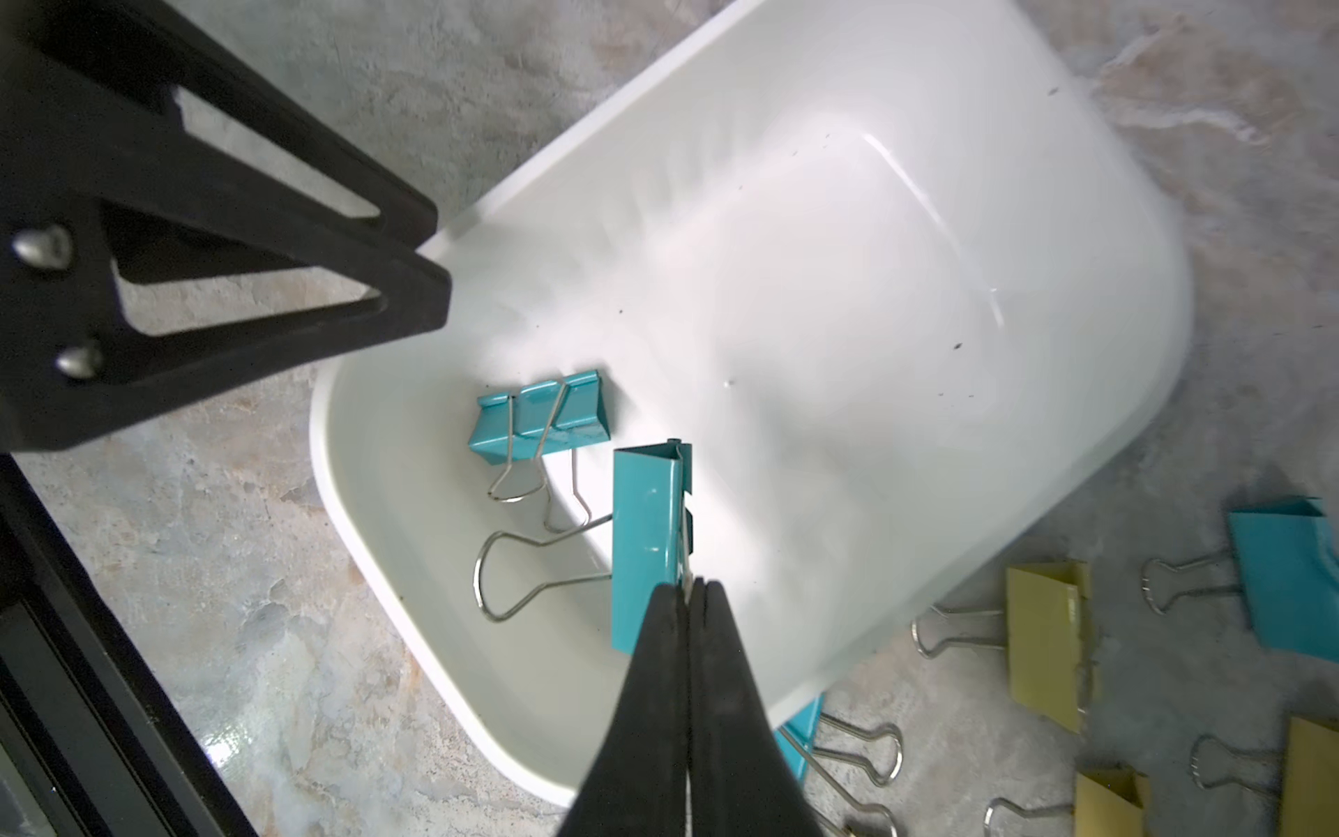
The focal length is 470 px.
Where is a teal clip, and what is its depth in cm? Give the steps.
Position in the image: (653, 469)
Opposite edges: (613, 545), (692, 546)
Size in pixels = √((692 - 613)² + (546 - 545)²) = 79 px
Real size ≈ 2.1 cm
Depth = focal length · real size / size in pixels = 470 · 2.1 / 79 = 12.5 cm
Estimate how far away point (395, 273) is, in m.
0.111
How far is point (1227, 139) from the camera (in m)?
0.210
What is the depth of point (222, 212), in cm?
8.0
